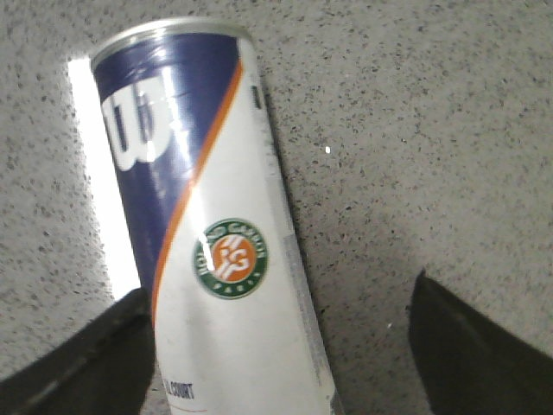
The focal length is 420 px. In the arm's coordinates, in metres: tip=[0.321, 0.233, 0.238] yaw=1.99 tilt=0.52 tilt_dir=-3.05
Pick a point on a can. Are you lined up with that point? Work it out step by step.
Can: pixel (238, 341)
Spot straight below the gripper: (262, 299)
Gap right in the picture ≈ -0.009 m
Gap up in the picture ≈ -0.015 m
Picture right, in the arm's axes = (cos(yaw), sin(yaw)) = (cos(1.99), sin(1.99)) = (-0.407, 0.913)
Picture up, in the arm's axes = (-sin(yaw), cos(yaw)) = (-0.913, -0.407)
Move = gap right × picture right + gap up × picture up = -0.009 × (-0.407, 0.913) + (-0.015) × (-0.913, -0.407) = (0.017, -0.002) m
New position = tip + move = (0.321, 0.233) + (0.017, -0.002) = (0.338, 0.231) m
Length of the move = √(0.017² + (-0.002)²) = 0.017 m
Lined up (within 0.02 m)? 0.017 < 0.02, so yes
